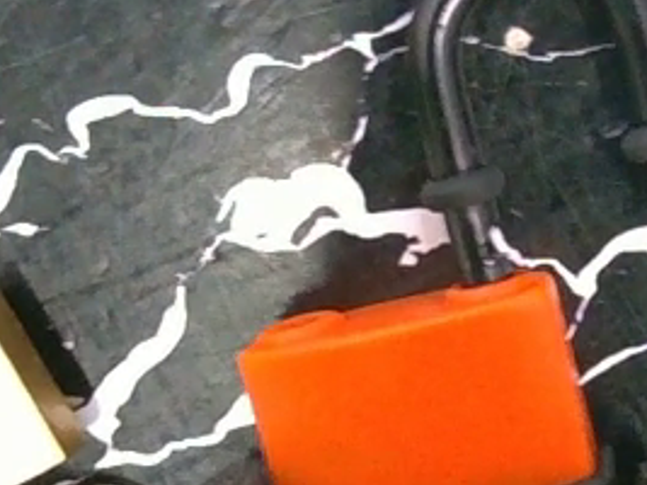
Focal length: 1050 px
The camera is separated from the spot at 136,144 by 5.9 in.
Measured point to point, the spot at 284,328 and the spot at 386,466 are 1.0 in apart.
In the real scene, the spot at 226,217 and the spot at 136,144 are separated by 0.6 in, point to point.
The estimated depth of the spot at 485,474 from the camera is 5.1 in.
The distance separating the spot at 485,474 and the spot at 15,139 is roughly 3.2 in.
When the spot at 15,139 and the spot at 539,369 are compared by distance to the camera, the closer is the spot at 539,369.
